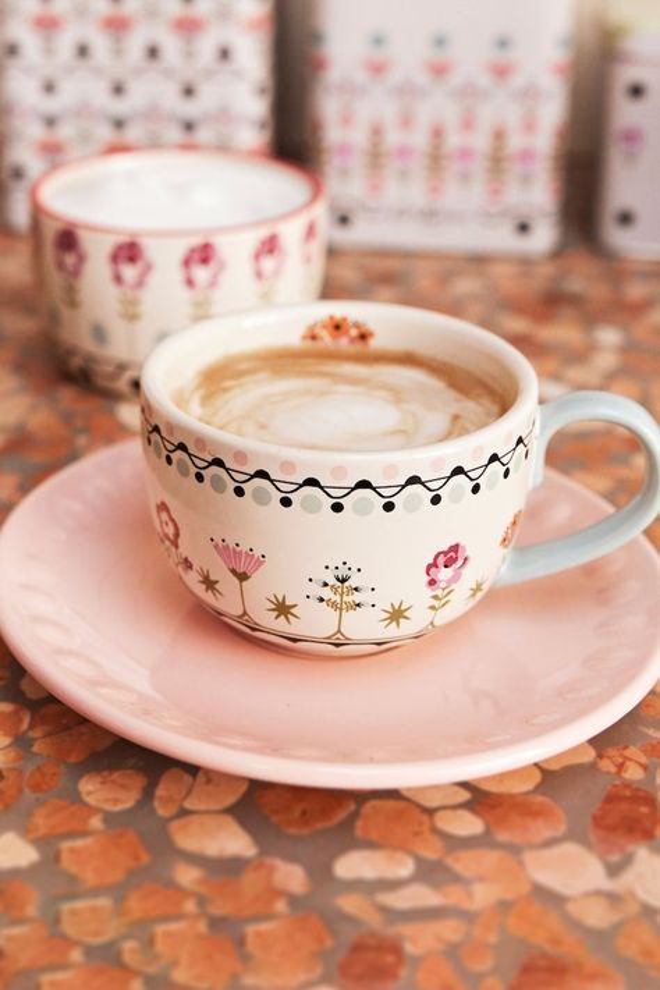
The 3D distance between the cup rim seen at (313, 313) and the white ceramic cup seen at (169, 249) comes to 12 centimeters.
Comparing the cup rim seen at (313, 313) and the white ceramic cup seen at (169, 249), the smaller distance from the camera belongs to the cup rim.
